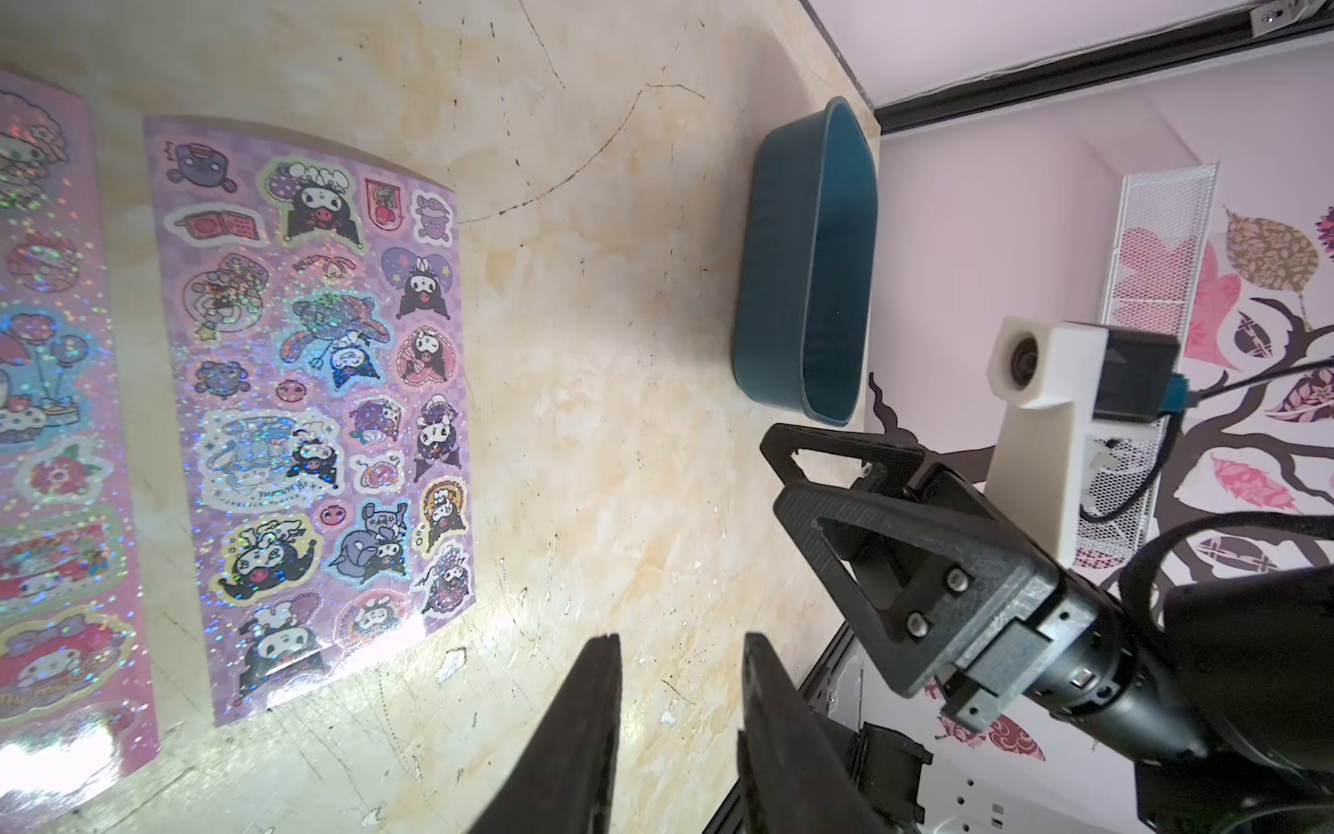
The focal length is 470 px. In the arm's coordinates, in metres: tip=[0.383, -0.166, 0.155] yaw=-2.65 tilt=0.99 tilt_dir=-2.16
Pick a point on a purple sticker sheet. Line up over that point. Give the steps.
Purple sticker sheet: at (308, 247)
Going straight down, the gripper lands at: (384, 528)
Offset right in the picture ≈ -0.021 m
Offset up in the picture ≈ 0.094 m
Picture right, in the arm's axes = (cos(yaw), sin(yaw)) = (cos(-2.65), sin(-2.65)) = (-0.882, -0.472)
Picture up, in the arm's axes = (-sin(yaw), cos(yaw)) = (0.472, -0.882)
Move = offset right × picture right + offset up × picture up = -0.021 × (-0.882, -0.472) + 0.094 × (0.472, -0.882) = (0.063, -0.073) m
New position = tip + move = (0.383, -0.166) + (0.063, -0.073) = (0.446, -0.239) m
Distance to move = √(0.063² + (-0.073)²) = 0.096 m
Lined up already (within 0.02 m)? 0.096 ≥ 0.02, so no
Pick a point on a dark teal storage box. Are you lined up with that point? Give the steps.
Dark teal storage box: at (799, 340)
Going straight down, the gripper lands at: (384, 528)
Offset right in the picture ≈ 0.249 m
Offset up in the picture ≈ 0.073 m
Picture right, in the arm's axes = (cos(yaw), sin(yaw)) = (cos(-2.65), sin(-2.65)) = (-0.882, -0.472)
Picture up, in the arm's axes = (-sin(yaw), cos(yaw)) = (0.472, -0.882)
Move = offset right × picture right + offset up × picture up = 0.249 × (-0.882, -0.472) + 0.073 × (0.472, -0.882) = (-0.185, -0.182) m
New position = tip + move = (0.383, -0.166) + (-0.185, -0.182) = (0.198, -0.348) m
Distance to move = √((-0.185)² + (-0.182)²) = 0.260 m
Lined up (within 0.02 m)? 0.260 ≥ 0.02, so no
